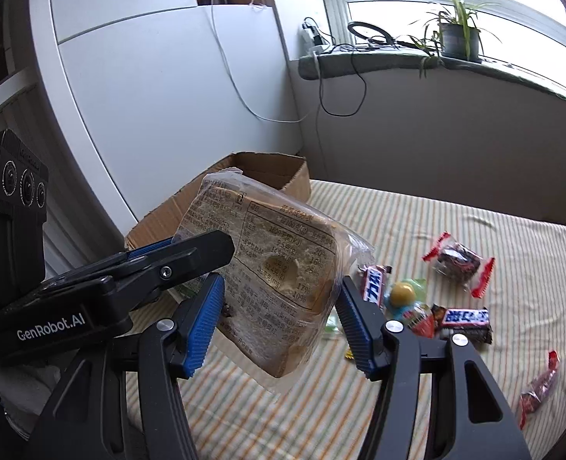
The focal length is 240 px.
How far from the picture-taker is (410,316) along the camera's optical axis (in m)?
0.190

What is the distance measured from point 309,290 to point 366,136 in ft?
2.289

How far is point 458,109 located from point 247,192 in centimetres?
67.6

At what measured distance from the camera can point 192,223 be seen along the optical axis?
0.480 ft

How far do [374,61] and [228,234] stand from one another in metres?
0.669

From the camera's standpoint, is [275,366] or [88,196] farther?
[88,196]

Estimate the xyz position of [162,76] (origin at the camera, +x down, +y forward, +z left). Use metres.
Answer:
(-0.276, 0.328, 0.219)

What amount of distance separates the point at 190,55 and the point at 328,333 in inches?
20.58

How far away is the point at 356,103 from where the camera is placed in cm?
61.6

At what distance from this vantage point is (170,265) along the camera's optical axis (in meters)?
0.092

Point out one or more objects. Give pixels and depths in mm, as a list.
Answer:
- yellow-capped candy (403, 295): 212 mm
- striped tablecloth (431, 221): 287 mm
- red-ended wrapped cake (460, 262): 204 mm
- white cabinet (158, 101): 342 mm

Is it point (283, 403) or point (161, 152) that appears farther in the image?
point (161, 152)

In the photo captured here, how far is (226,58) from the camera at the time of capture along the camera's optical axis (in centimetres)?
43.8

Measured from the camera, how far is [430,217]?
0.293 m

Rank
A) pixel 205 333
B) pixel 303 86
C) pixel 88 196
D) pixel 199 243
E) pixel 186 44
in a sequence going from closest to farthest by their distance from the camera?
1. pixel 205 333
2. pixel 199 243
3. pixel 88 196
4. pixel 186 44
5. pixel 303 86

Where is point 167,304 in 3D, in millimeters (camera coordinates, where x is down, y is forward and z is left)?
(98, 274, 148)

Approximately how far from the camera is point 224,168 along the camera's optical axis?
1.401ft

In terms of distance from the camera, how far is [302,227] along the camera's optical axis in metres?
0.106
